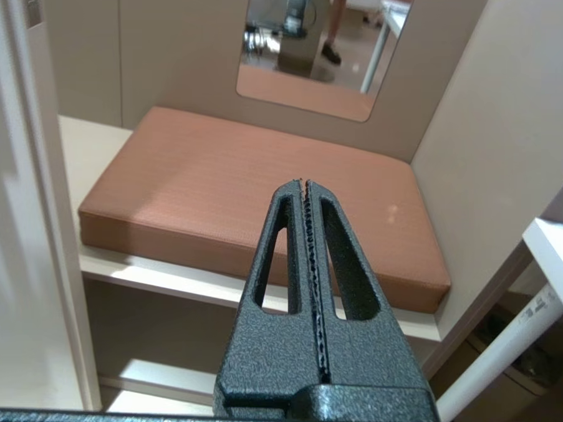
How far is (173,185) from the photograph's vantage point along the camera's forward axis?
2.558ft

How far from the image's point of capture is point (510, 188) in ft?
2.116

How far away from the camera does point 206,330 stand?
41.38 inches

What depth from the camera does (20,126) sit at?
419mm

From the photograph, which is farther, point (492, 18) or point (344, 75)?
point (344, 75)

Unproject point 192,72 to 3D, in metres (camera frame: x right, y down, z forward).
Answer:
(-0.218, -0.334, 0.971)

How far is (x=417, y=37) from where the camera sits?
89.4 centimetres

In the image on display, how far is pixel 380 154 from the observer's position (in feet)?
3.527

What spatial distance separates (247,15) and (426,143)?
51.4 cm

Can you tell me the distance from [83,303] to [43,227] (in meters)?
0.206

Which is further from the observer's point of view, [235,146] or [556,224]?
[235,146]

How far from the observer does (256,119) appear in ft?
3.404

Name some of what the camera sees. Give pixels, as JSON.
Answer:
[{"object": "brown bench cushion", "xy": [262, 195]}, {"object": "bin", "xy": [524, 363]}]

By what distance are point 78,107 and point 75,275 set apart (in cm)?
61.5

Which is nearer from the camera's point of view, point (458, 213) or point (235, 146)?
point (458, 213)

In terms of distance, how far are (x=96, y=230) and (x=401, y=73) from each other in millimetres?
742

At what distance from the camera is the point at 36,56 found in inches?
15.87

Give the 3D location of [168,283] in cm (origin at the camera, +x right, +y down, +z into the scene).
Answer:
(-20.5, 13.1, 71.4)
